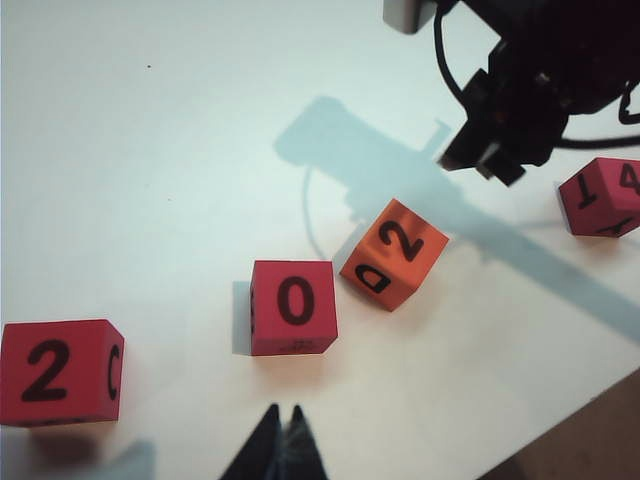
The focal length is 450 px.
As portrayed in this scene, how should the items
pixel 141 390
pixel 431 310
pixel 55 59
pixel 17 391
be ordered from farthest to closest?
pixel 55 59 > pixel 431 310 > pixel 141 390 > pixel 17 391

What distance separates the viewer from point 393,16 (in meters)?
0.25

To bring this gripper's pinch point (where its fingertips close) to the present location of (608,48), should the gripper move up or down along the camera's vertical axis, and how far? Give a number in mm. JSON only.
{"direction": "up", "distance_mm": 123}

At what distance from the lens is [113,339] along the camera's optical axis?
26.8 centimetres

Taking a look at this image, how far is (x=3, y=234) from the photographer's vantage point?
0.31 metres

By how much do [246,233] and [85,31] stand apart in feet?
0.78

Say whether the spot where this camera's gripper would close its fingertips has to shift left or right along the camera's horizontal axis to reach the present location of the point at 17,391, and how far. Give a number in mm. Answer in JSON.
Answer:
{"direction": "left", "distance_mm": 149}

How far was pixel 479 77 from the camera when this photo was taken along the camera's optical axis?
245mm

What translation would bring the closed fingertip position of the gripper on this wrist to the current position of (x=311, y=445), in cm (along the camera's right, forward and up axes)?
(0.6, -1.1, 0.0)

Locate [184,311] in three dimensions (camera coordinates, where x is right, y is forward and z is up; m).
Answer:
(-0.100, 0.315, -0.049)

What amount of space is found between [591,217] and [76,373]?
1.301 feet

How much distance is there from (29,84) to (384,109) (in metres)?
0.30

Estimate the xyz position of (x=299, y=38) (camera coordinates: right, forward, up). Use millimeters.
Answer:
(-29, 445, 198)

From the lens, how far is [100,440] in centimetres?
27.4

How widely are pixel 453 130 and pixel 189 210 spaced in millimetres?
255

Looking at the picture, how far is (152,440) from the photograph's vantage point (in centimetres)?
27.9

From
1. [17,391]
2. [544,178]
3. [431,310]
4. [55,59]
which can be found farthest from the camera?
[544,178]

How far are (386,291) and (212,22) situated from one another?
0.31 meters

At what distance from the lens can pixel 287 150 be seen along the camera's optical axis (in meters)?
0.39

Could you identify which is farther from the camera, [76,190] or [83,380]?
[76,190]

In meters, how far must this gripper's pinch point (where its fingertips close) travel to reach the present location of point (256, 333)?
0.18

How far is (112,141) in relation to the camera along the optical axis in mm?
358

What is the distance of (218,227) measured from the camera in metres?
0.34

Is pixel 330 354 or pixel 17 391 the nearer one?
pixel 17 391

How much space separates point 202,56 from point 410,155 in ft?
0.68

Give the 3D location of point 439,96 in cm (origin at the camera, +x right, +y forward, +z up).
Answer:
(10.9, 44.9, 14.3)

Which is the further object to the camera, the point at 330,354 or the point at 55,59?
the point at 55,59
